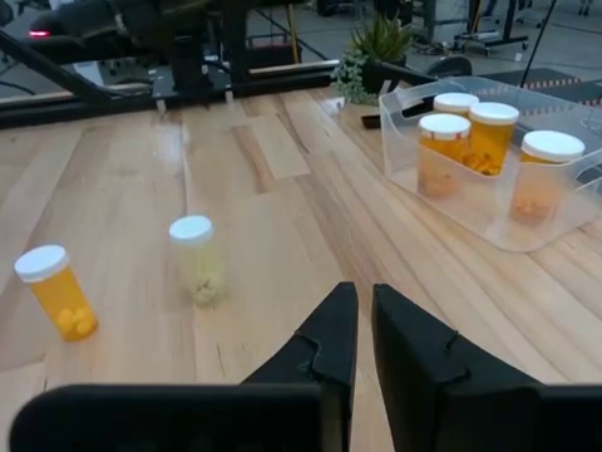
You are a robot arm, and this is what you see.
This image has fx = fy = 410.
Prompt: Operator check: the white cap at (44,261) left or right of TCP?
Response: I'd say left.

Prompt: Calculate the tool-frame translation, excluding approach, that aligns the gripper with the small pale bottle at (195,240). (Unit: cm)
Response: You'd move 9.8 cm left and 4.4 cm down.

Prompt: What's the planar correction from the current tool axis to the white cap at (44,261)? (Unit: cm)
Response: Move 18.2 cm left and 4.8 cm down.

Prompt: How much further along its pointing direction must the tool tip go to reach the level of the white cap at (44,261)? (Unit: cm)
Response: About 12.2 cm, forward only.

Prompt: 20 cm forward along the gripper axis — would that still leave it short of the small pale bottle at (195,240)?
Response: no

